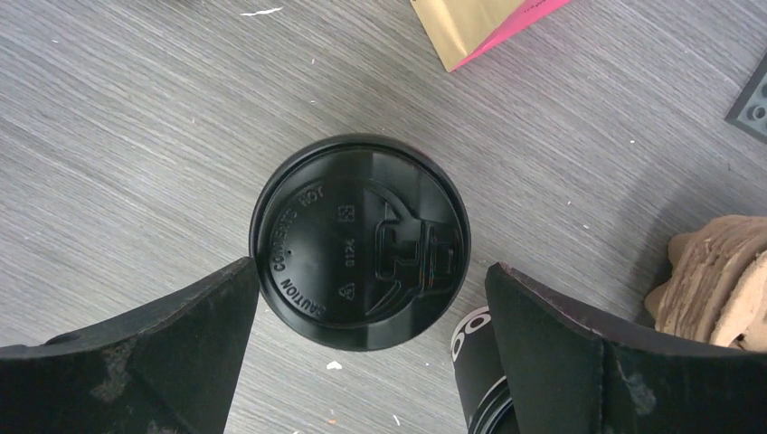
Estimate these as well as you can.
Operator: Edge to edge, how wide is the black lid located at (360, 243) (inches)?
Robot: 3.3 in
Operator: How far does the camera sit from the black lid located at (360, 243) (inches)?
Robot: 5.8 in
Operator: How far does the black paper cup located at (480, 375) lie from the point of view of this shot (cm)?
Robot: 20.2 cm
